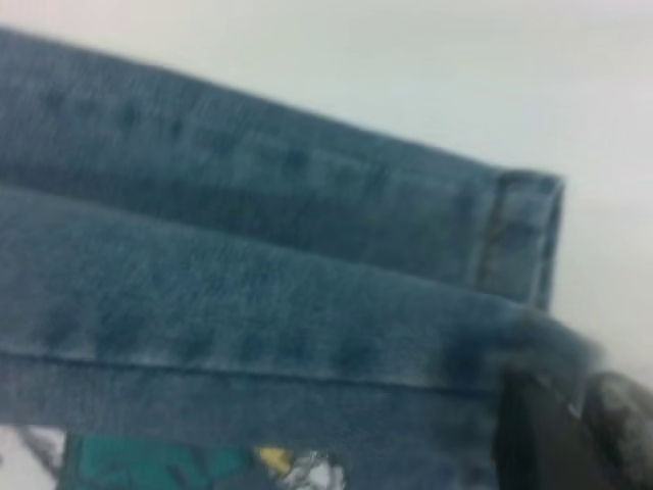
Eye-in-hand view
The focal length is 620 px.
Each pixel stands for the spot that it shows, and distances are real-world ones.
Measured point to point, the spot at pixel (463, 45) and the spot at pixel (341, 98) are 5.2 cm apart.
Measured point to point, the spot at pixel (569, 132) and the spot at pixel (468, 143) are 3.6 cm apart.
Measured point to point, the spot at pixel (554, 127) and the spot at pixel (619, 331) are 7.7 cm apart.
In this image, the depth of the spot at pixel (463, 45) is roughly 24.4 cm.
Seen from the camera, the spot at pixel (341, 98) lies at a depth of 24.3 cm.
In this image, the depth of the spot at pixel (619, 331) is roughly 20.0 cm.
